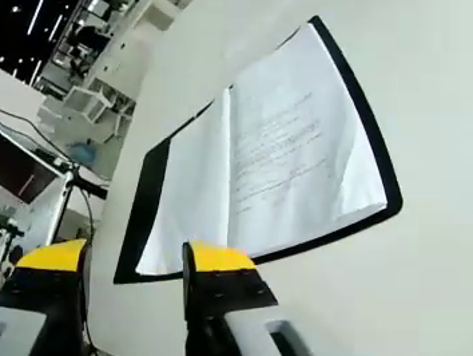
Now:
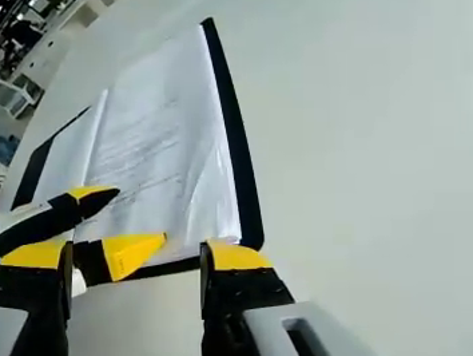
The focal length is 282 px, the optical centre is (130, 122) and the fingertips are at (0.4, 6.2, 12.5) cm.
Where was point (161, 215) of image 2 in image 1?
[319, 195]
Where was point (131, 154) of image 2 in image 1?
[275, 146]
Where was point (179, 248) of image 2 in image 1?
[336, 220]
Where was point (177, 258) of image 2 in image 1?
[335, 229]
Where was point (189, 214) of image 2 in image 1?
[343, 190]
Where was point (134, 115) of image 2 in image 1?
[269, 111]
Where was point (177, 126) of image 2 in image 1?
[318, 118]
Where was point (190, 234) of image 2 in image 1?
[346, 206]
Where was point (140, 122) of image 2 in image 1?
[279, 116]
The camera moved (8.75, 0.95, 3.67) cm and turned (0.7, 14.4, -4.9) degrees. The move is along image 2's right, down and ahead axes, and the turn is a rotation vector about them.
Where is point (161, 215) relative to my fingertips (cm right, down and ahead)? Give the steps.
Match in image 1: (319, 195)
Lens distortion: too large to triangulate
Depth: about 20.9 cm
Right of the camera: about 2.4 cm
Down from the camera: about 7.2 cm
Offset = (right, down, depth) - fingertips = (2.4, 7.2, 20.9) - (0.4, 6.2, 12.5) = (2.0, 1.0, 8.4) cm
If I closed now, would that point be between the fingertips? no
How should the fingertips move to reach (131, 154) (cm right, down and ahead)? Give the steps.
Match in image 1: (275, 146)
Lens distortion: too large to triangulate
Depth: about 29.6 cm
Right of the camera = (x - centre x) * depth / focal length = (131 - 130) * 29.6 / 282 = 0.1 cm
Down from the camera = (y - centre y) * depth / focal length = (154 - 122) * 29.6 / 282 = 3.4 cm
Offset = (right, down, depth) - fingertips = (0.1, 3.4, 29.6) - (0.4, 6.2, 12.5) = (-0.3, -2.8, 17.1) cm
If I closed now, would that point be between the fingertips? no
